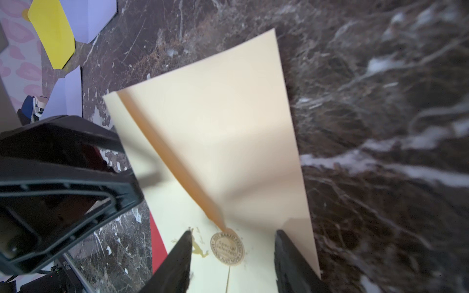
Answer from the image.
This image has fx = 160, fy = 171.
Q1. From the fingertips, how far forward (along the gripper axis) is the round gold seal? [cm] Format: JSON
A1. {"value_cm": 0.9}

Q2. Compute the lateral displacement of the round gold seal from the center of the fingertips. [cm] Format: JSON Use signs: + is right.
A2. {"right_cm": -0.5}

